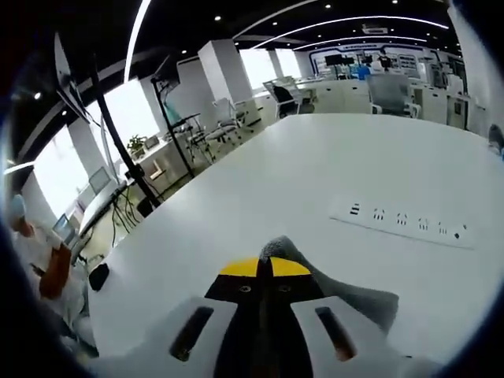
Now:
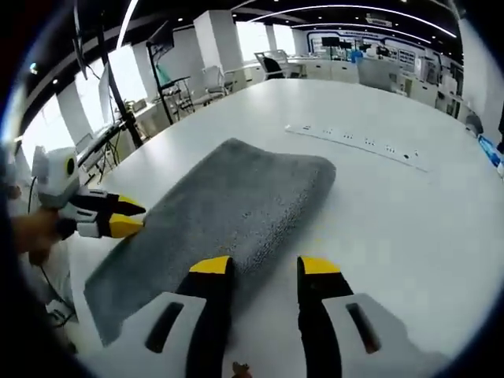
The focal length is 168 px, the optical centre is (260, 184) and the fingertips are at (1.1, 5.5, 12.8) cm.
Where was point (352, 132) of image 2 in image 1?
[403, 211]
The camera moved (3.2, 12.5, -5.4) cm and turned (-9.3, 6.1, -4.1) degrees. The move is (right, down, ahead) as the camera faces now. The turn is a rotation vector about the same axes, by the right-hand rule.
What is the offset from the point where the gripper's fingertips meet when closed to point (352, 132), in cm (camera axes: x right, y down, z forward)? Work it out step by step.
Same point in image 1: (403, 211)
Lens distortion: too large to triangulate
Depth ≈ 27.5 cm
Right of the camera ≈ 17.6 cm
Down from the camera ≈ -9.8 cm
Offset = (right, down, depth) - fingertips = (17.6, -9.8, 27.5) - (1.1, 5.5, 12.8) = (16.5, -15.3, 14.7) cm
Between the fingers? no
